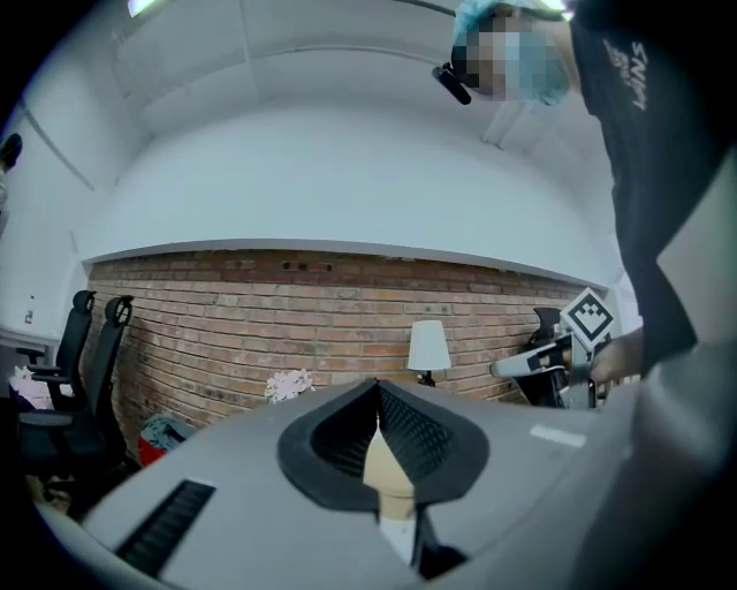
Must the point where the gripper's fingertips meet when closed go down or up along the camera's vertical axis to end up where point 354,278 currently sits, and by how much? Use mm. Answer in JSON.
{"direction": "up", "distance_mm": 126}

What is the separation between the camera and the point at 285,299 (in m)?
0.698

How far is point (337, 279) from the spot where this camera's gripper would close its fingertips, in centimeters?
67.2

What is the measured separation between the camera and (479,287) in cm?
84.4

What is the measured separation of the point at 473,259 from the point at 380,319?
53.8 centimetres

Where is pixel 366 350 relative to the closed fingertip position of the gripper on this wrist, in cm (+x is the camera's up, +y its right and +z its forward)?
(-17.6, -2.7, 57.7)

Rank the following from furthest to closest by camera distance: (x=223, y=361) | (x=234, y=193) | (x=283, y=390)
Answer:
(x=234, y=193) → (x=223, y=361) → (x=283, y=390)

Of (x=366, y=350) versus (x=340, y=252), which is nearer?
(x=366, y=350)

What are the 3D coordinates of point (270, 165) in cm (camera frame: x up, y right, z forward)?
(69.6, -54.5, 72.8)

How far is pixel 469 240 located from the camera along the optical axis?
74.3 centimetres

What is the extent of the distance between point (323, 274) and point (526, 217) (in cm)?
136.9

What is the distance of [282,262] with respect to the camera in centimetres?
74.0

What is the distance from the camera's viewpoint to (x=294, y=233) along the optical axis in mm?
632

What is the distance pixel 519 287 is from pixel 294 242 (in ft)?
4.180

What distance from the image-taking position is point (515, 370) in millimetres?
195

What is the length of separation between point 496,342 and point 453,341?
0.279m

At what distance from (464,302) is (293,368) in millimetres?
838

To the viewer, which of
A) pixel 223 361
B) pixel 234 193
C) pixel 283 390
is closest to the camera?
pixel 283 390

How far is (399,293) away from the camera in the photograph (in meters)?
0.774

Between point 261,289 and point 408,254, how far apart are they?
0.667 meters

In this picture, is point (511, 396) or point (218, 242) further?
point (511, 396)

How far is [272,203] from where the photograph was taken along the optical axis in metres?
0.660

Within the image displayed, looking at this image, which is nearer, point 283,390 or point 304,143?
point 283,390

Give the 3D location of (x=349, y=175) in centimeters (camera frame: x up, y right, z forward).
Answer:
(58.9, -10.8, 75.8)

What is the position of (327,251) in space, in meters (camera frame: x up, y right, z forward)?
(0.199, -0.203, 0.779)

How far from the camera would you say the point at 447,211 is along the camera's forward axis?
77.6cm

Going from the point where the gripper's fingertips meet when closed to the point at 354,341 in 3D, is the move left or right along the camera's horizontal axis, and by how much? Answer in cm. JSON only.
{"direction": "left", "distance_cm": 7.8}
